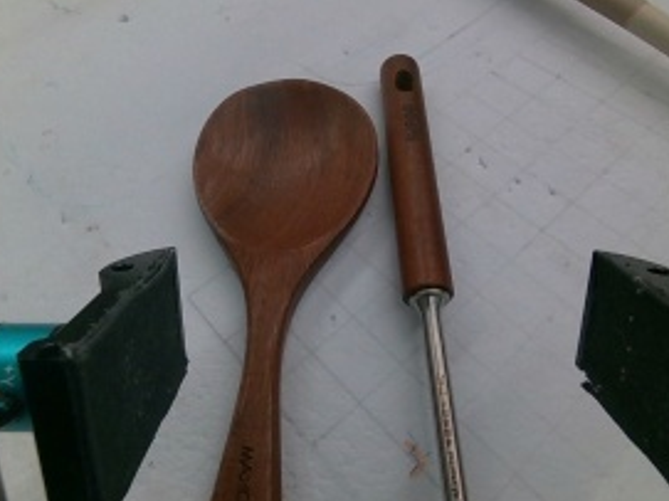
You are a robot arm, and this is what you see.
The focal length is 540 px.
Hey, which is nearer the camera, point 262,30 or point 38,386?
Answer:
point 38,386
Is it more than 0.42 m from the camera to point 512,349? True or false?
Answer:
false
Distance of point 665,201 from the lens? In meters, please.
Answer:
around 0.214 m
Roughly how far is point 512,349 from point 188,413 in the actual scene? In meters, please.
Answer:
around 0.110 m
